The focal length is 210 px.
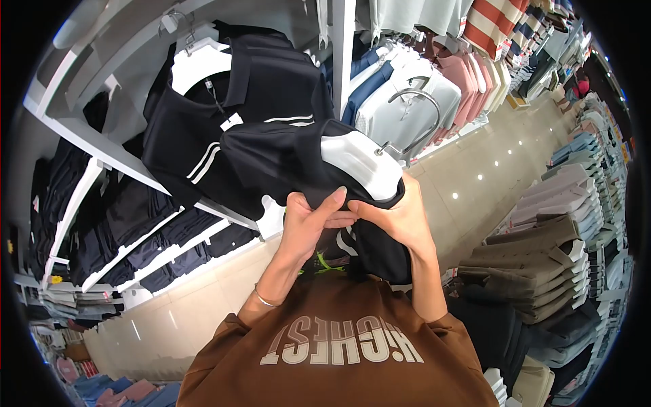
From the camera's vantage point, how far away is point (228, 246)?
51.22 inches

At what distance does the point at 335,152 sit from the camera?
0.25 meters

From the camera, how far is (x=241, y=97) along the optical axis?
356 mm

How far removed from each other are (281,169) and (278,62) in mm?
220

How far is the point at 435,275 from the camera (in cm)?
26.7

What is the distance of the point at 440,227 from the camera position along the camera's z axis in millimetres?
1457

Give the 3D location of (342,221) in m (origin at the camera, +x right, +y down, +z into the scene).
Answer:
(0.028, 0.019, 0.285)

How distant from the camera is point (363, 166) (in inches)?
9.56

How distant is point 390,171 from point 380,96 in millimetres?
424

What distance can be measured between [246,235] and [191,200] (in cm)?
78.6

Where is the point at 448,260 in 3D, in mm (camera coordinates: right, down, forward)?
(974, 403, 1362)

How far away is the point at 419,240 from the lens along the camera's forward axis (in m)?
0.25

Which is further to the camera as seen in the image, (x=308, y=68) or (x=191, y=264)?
(x=191, y=264)

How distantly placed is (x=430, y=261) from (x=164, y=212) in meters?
0.74

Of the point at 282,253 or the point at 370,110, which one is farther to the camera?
the point at 370,110

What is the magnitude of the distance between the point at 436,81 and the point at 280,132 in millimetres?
592

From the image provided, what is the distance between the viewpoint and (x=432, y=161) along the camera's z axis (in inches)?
61.15

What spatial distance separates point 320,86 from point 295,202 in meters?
0.28

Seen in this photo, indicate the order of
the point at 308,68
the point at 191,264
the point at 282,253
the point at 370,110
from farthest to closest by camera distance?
the point at 191,264 → the point at 370,110 → the point at 308,68 → the point at 282,253

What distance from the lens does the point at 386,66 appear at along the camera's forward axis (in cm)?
50.8

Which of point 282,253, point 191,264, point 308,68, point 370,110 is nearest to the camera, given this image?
point 282,253

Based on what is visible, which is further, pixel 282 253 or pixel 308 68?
pixel 308 68

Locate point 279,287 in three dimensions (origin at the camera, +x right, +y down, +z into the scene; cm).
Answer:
(-6.4, 12.0, 29.6)
